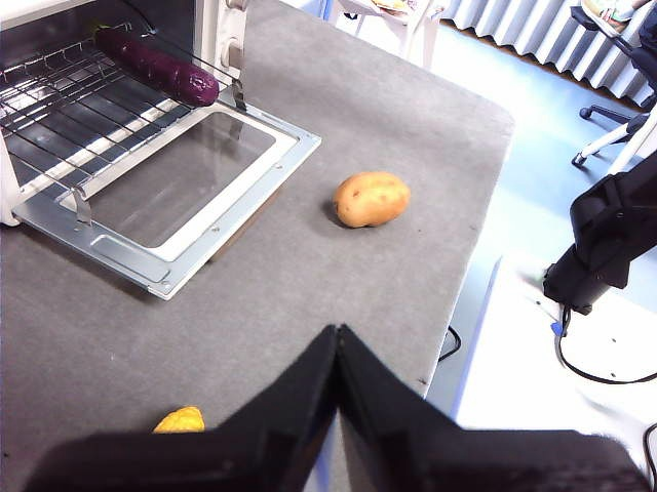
From the image, the width of the eggplant is estimated at 3.9 cm.
Measured across, the potato comes to 6.1 cm.
Taking its longest dimension, the potato measures about 9.0 cm.
The 3D distance between the potato @ column 372, row 198 and the dark grey table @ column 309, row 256 comes to 9.6 cm.
In this image, the depth of the eggplant is roughly 46.6 cm.
The depth of the potato is 52.0 cm.
